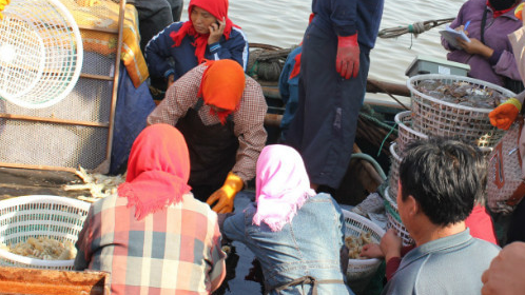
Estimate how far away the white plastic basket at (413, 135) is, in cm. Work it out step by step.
Endpoints: (397, 113), (414, 141)
Real size ≈ 16.7 cm
Size in pixels = √((414 − 397)² + (141 − 113)²) = 33 px
Focal length ≈ 680 px
Distance from the camera = focal length × real size ÷ size in pixels = 680 × 16.7 ÷ 33 = 344.1 cm
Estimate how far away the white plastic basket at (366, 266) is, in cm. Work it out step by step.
Endpoints: (353, 212), (359, 294)
Real size ≈ 36.5 cm
Size in pixels = √((359 − 353)² + (294 − 212)²) = 82 px
Distance from the camera = focal length × real size ÷ size in pixels = 680 × 36.5 ÷ 82 = 302.7 cm
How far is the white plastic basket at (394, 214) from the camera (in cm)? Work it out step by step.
Endpoints: (384, 190), (409, 246)
Real size ≈ 31.5 cm
Size in pixels = √((409 − 384)² + (246 − 190)²) = 61 px
Distance from the camera = focal length × real size ÷ size in pixels = 680 × 31.5 ÷ 61 = 351.1 cm
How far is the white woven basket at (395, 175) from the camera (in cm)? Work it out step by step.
Endpoints: (396, 141), (393, 200)
Real size ≈ 30.4 cm
Size in pixels = √((396 − 393)² + (200 − 141)²) = 59 px
Distance from the camera = focal length × real size ÷ size in pixels = 680 × 30.4 ÷ 59 = 350.4 cm
